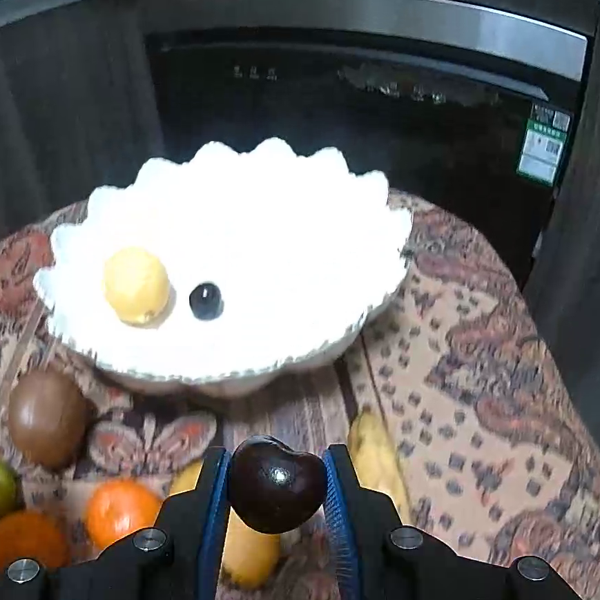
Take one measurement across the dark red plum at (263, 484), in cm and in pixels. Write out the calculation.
True size ≈ 2.6 cm
Opposite edges: (229, 470), (320, 508)
Size in the image = √((320 − 229)² + (508 − 470)²) = 99 px
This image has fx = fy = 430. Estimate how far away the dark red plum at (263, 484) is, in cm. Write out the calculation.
Distance = focal length × true size / size in the image = 430 × 2.6 / 99 = 11.3 cm
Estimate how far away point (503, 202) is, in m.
0.424
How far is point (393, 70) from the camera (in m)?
0.385
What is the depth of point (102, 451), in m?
0.261
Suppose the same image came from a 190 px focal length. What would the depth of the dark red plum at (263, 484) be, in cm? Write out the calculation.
Distance = focal length × true size / size in the image = 190 × 2.6 / 99 = 5.0 cm
